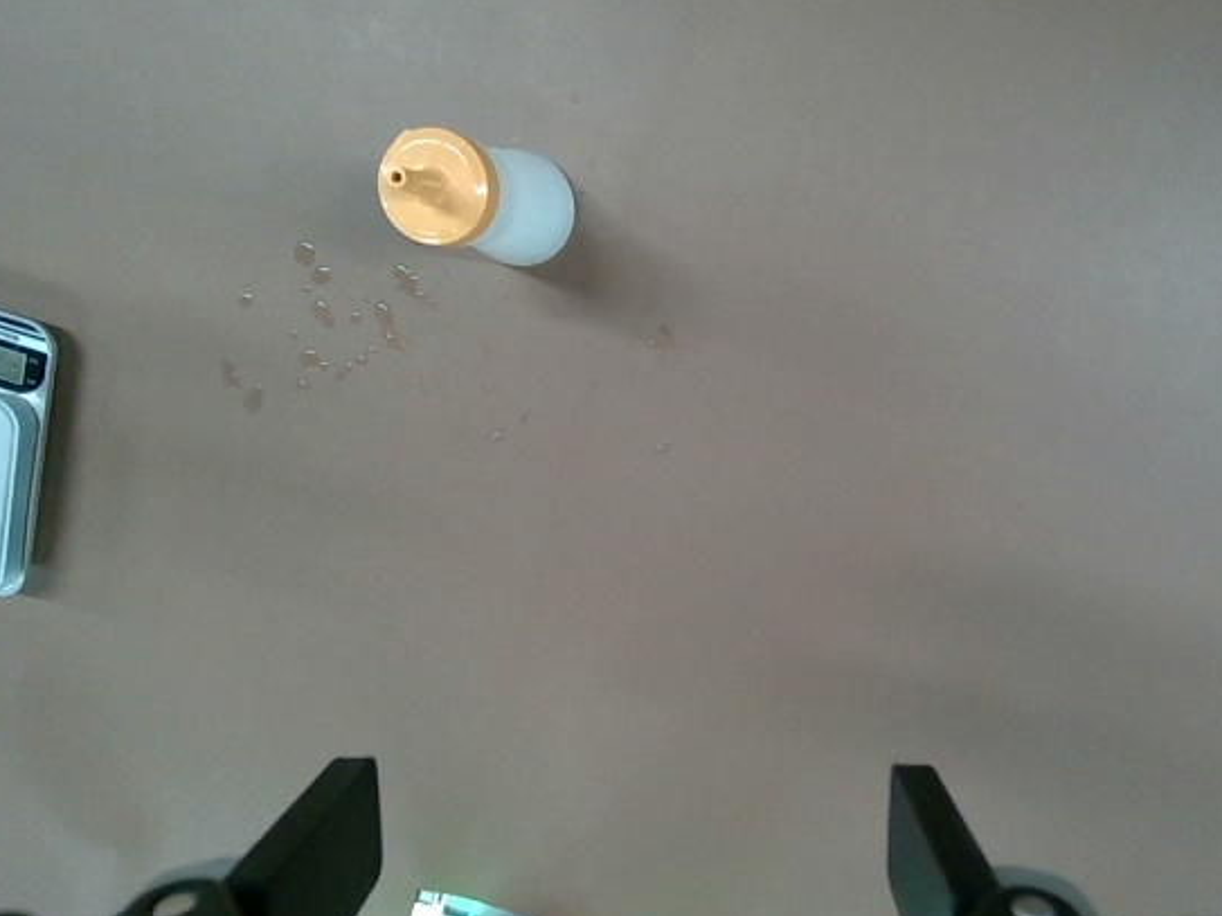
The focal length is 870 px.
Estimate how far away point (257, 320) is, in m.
0.59
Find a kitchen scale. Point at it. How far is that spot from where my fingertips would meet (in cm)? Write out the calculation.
Where the fingertips would meet: at (641, 782), depth ≈ 16.4 cm
Kitchen scale: at (14, 354), depth ≈ 58.1 cm
Ahead = object depth - fingertip depth = 58.1 - 16.4 = 41.7 cm
Right of the fingertips ≈ -45.0 cm
Down from the fingertips ≈ -13.5 cm
Distance = √(ahead² + right² + down²) = √(41.7² + (-45.0)² + (-13.5)²) = 62.8 cm
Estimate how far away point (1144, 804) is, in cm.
62.1
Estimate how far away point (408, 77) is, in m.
0.55
